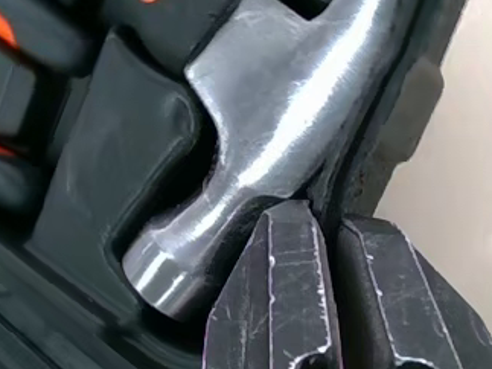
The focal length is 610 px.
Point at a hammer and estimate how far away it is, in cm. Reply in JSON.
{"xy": [279, 80], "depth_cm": 9.1}
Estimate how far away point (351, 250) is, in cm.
7.9
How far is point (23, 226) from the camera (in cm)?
11.7
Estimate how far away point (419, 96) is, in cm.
8.9
